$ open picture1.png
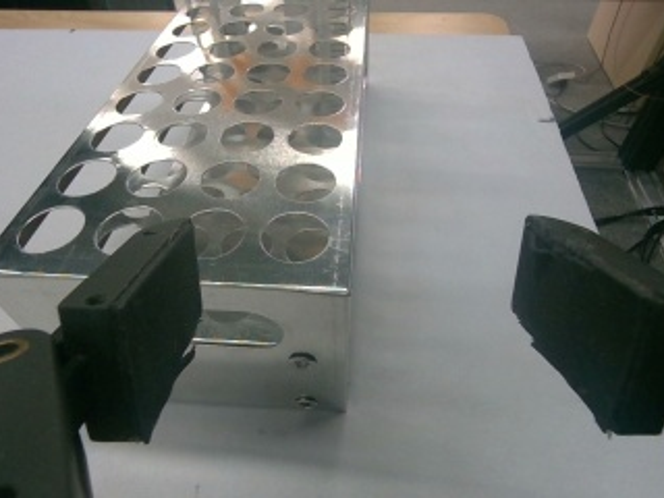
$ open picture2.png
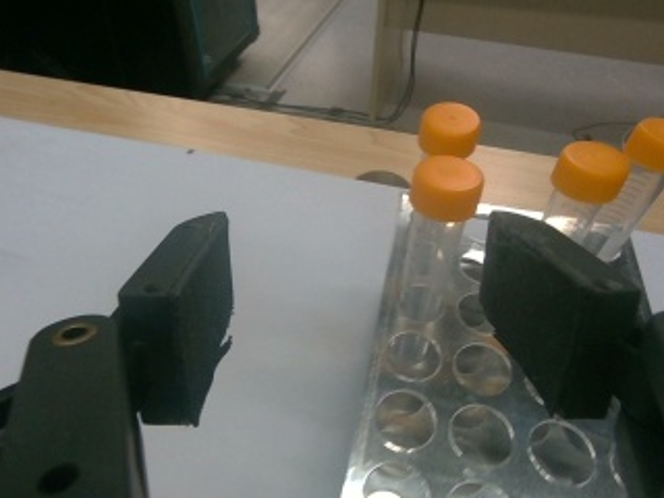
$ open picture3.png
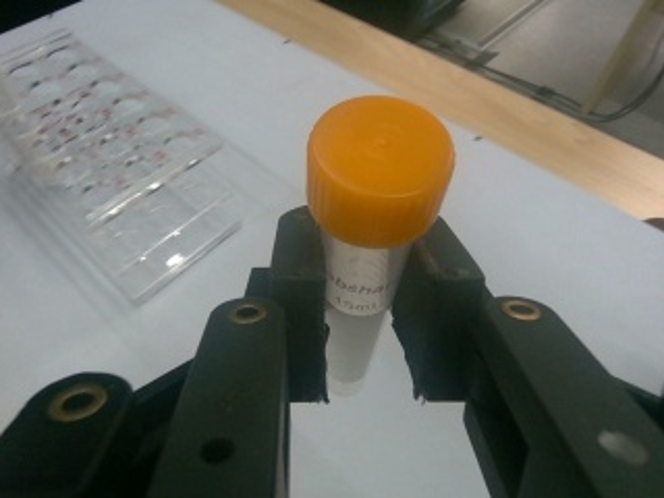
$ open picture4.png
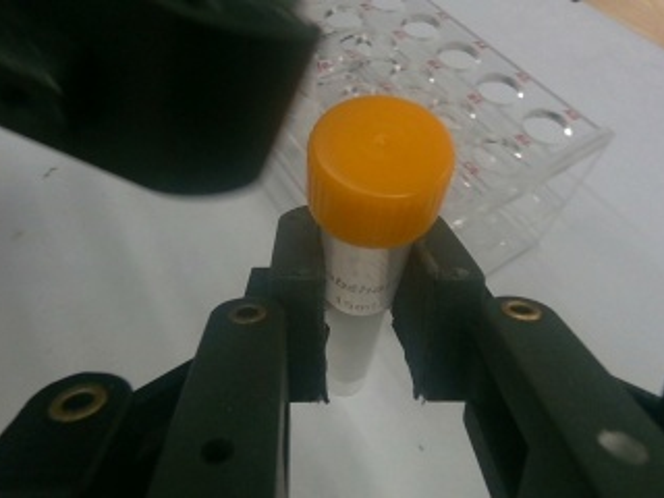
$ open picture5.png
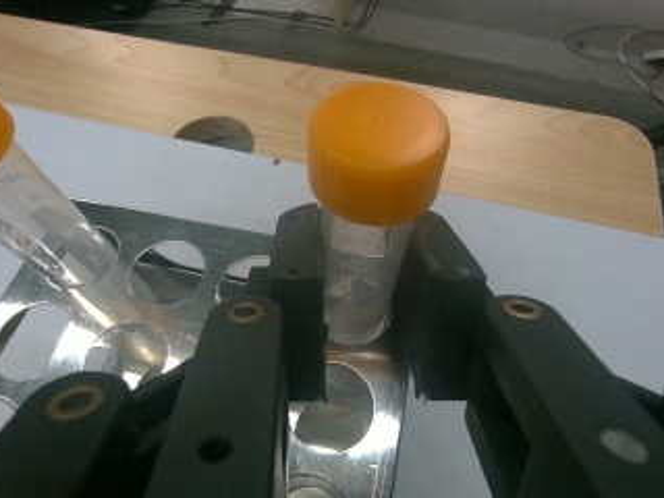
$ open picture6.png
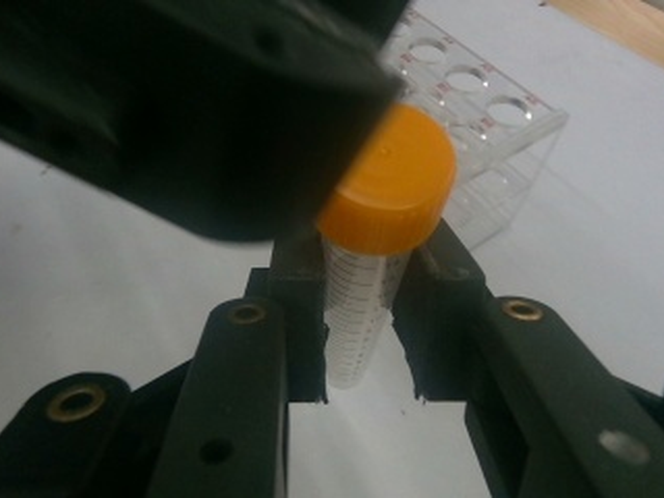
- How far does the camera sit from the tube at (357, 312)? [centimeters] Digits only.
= 8.9
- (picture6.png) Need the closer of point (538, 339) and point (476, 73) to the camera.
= point (538, 339)
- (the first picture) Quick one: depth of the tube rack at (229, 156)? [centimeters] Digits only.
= 15.2
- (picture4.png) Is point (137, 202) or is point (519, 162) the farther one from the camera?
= point (137, 202)
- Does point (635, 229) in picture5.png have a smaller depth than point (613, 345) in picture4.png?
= No
